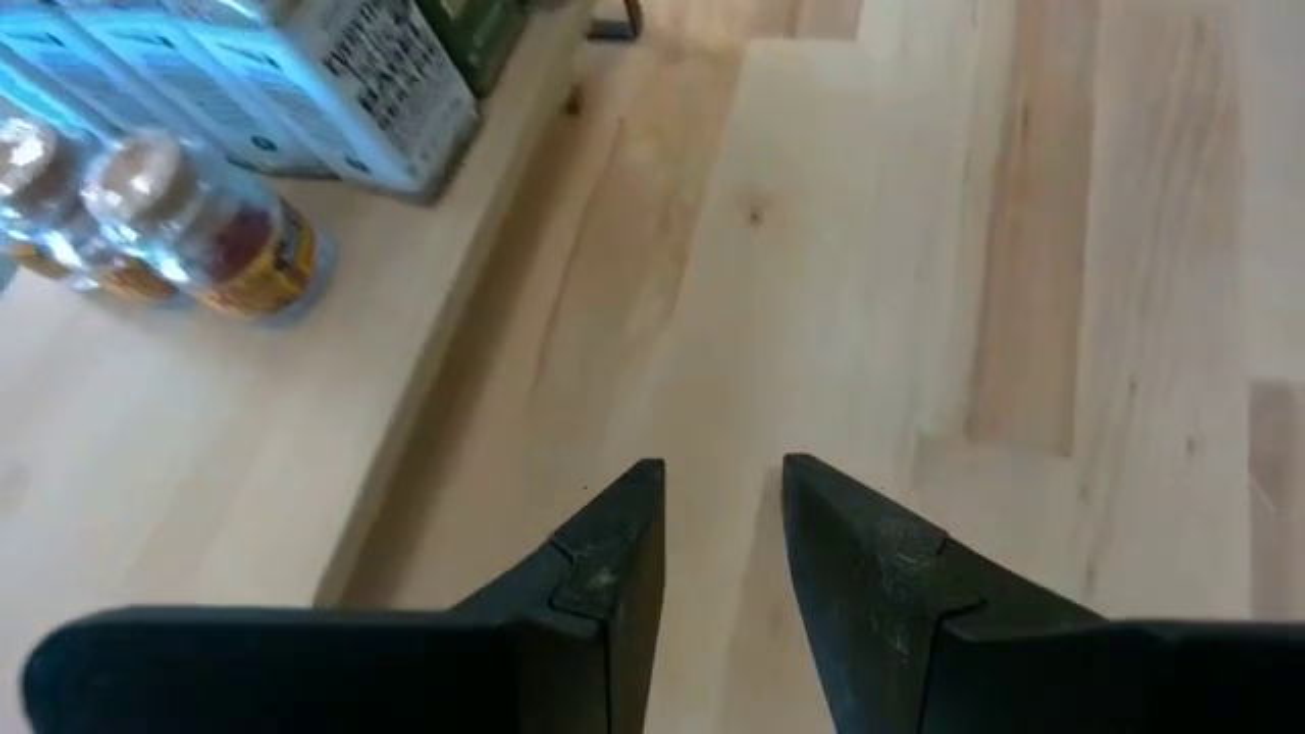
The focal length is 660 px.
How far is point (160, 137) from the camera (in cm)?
17.6
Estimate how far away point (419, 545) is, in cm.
22.9
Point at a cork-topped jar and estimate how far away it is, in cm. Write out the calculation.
Pixel: (188, 213)
Endpoints: (171, 279), (244, 171)
Size in pixels = √((244 - 171)² + (279 - 171)²) = 130 px
True size ≈ 3.9 cm
Depth = focal length × true size / size in pixels = 660 × 3.9 / 130 = 19.8 cm
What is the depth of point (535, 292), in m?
0.257
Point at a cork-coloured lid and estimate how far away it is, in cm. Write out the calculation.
Pixel: (137, 190)
Endpoints: (86, 207), (188, 156)
Size in pixels = √((188 - 86)² + (207 - 156)²) = 114 px
True size ≈ 3.0 cm
Depth = focal length × true size / size in pixels = 660 × 3.0 / 114 = 17.4 cm
